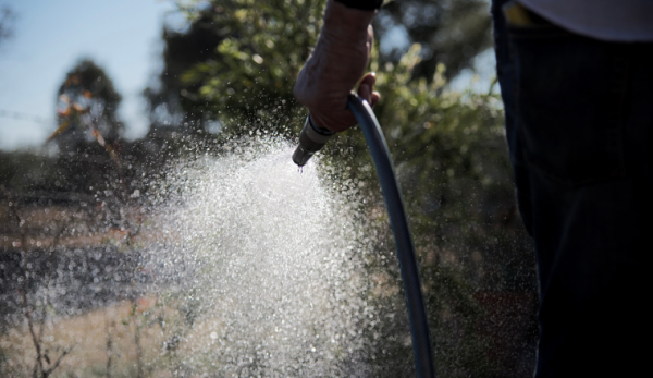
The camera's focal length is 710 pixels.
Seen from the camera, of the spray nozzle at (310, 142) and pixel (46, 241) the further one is pixel (46, 241).
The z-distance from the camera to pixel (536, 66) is 68.3 cm.
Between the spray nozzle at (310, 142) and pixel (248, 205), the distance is 27.1 cm.
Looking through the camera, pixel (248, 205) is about 114.4 cm away.
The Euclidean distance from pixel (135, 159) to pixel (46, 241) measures 17.9 cm.
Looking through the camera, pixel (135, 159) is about 110.8 cm away.
